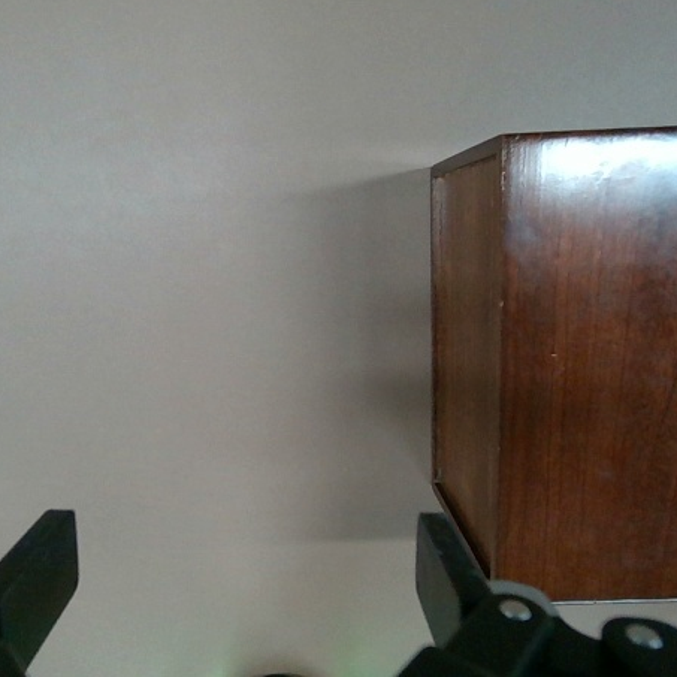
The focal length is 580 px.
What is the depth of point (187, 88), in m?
0.581
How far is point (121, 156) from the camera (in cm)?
59.4
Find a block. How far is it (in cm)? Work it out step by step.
Position in the image: (595, 251)
Opposite edges: (594, 132), (594, 598)
Span in the image = 598 − 132 = 466 px
Actual span ≈ 33.7 cm
Distance from the camera = focal length × actual span ÷ span in the image = 580 × 33.7 ÷ 466 = 41.9 cm
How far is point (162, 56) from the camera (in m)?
0.577
